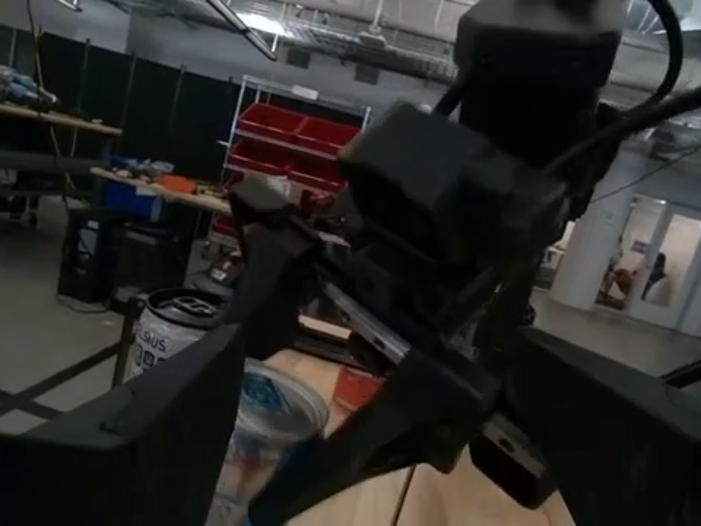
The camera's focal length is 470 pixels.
The camera's distance to the spot at pixel column 397, row 149 comes out to 0.16 metres.
The camera's distance to the spot at pixel column 59, row 190 comes out to 3.53 metres.
The camera's distance to the spot at pixel column 196, row 279 comes out to 2.48 metres.
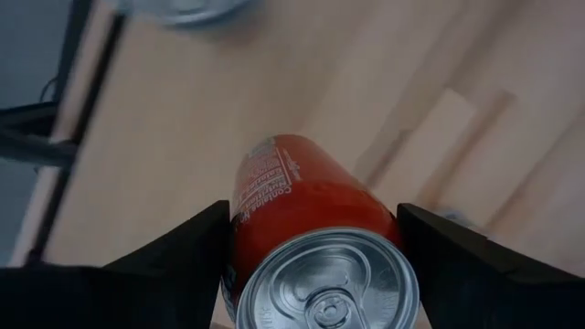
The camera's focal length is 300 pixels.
The camera's distance to the spot at pixel column 101, row 96 comes out to 0.21 metres.
The camera's distance to the spot at pixel column 320, row 113 comes out to 0.23 metres.
The camera's distance to the spot at pixel column 109, row 216 comes out to 0.24 metres.
